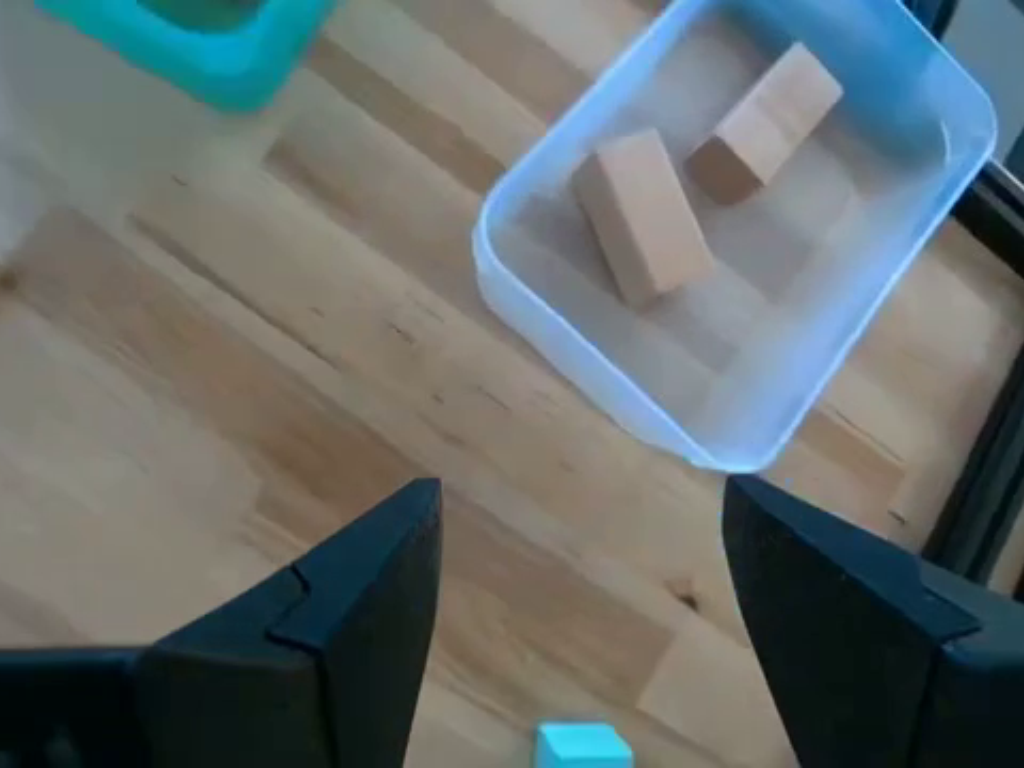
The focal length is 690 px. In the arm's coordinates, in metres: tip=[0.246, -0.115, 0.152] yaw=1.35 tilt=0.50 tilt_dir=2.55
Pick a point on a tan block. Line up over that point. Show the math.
Tan block: pixel (628, 188)
Spot straight below the gripper: (469, 474)
Error right in the image ≈ 0.056 m
Error up in the image ≈ 0.109 m
Image right, in the arm's axes = (cos(yaw), sin(yaw)) = (cos(1.35), sin(1.35)) = (0.219, 0.976)
Image up, in the arm's axes = (-sin(yaw), cos(yaw)) = (-0.976, 0.219)
Move = error right × image right + error up × image up = 0.056 × (0.219, 0.976) + 0.109 × (-0.976, 0.219) = (-0.094, 0.079) m
Target = tip + move = (0.246, -0.115) + (-0.094, 0.079) = (0.152, -0.036) m
Length of the move = √((-0.094)² + 0.079²) = 0.123 m
Lined up before the move (within 0.02 m)? 0.123 ≥ 0.02, so no
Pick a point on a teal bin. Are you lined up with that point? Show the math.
Teal bin: pixel (225, 45)
Spot straight below the gripper: (469, 474)
Error right in the image ≈ -0.083 m
Error up in the image ≈ 0.130 m
Image right, in the arm's axes = (cos(yaw), sin(yaw)) = (cos(1.35), sin(1.35)) = (0.219, 0.976)
Image up, in the arm's axes = (-sin(yaw), cos(yaw)) = (-0.976, 0.219)
Move = error right × image right + error up × image up = -0.083 × (0.219, 0.976) + 0.130 × (-0.976, 0.219) = (-0.145, -0.053) m
Target = tip + move = (0.246, -0.115) + (-0.145, -0.053) = (0.101, -0.168) m
Length of the move = √((-0.145)² + (-0.053)²) = 0.154 m
Lined up (within 0.02 m)? 0.154 ≥ 0.02, so no
